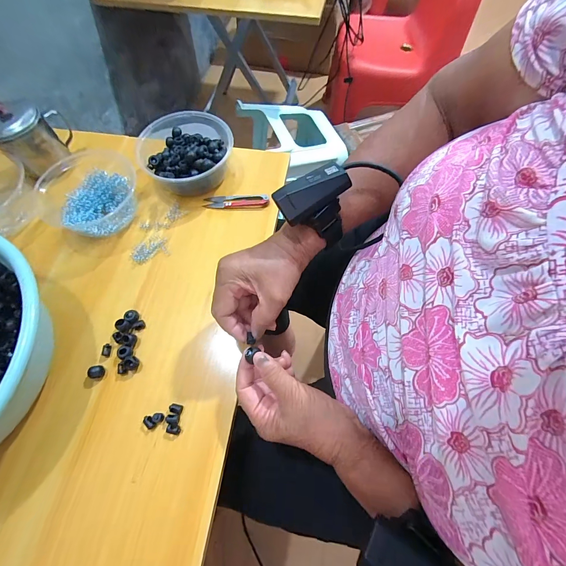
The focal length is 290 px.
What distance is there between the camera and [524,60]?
193 millimetres

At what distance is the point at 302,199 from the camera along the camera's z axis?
27.3 cm

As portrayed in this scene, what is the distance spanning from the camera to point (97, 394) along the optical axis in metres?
0.347

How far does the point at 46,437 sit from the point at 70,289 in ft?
0.607

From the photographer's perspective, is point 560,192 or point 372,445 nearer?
point 560,192

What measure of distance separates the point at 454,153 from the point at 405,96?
0.982m

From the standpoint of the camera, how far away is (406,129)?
0.974 feet

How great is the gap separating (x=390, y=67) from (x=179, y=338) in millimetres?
1074

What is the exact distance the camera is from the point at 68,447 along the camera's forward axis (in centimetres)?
32.7

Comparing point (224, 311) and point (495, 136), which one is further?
point (224, 311)

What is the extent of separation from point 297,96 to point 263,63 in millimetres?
331

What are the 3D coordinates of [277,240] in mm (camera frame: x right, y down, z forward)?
(-6, -45, 313)

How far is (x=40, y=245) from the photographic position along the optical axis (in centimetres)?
43.6

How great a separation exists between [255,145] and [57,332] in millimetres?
1148

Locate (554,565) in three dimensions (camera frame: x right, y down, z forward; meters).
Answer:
(0.118, 0.123, 0.128)

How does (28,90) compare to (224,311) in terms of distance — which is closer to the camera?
(224,311)

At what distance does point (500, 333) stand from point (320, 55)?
56.55 inches

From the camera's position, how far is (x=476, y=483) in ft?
0.492

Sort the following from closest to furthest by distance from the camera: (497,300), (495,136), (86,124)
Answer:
1. (497,300)
2. (495,136)
3. (86,124)

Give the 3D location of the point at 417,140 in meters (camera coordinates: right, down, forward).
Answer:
(0.130, -0.138, 0.284)

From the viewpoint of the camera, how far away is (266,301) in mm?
292

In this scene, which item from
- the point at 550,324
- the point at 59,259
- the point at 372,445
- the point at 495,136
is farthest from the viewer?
the point at 59,259

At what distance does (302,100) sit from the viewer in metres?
1.291
